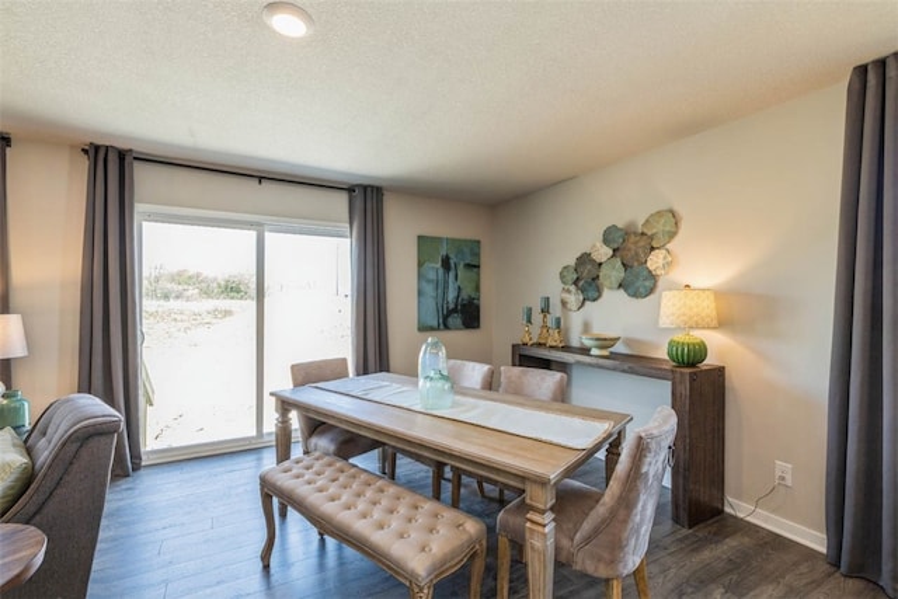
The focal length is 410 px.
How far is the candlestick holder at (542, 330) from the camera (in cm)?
377.0
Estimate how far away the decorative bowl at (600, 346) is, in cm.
309.8
